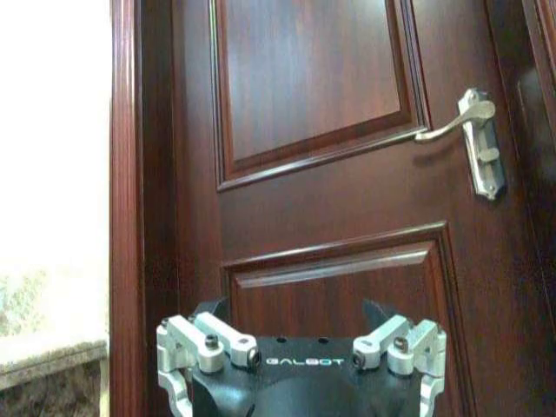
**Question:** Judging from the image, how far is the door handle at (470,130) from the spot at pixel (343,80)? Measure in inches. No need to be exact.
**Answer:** They're about 10 inches apart.

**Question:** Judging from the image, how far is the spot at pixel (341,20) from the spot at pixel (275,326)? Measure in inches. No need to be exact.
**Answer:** They're about 20 inches apart.

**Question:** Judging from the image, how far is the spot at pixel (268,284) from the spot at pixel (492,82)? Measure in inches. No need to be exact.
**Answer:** They're about 20 inches apart.

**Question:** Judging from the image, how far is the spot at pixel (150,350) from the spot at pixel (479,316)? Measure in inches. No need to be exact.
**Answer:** They're about 24 inches apart.

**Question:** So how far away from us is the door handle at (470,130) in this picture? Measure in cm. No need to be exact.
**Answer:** Its depth is about 49 centimetres.

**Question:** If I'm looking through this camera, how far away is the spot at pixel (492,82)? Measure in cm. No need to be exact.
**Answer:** 50 centimetres from the camera.

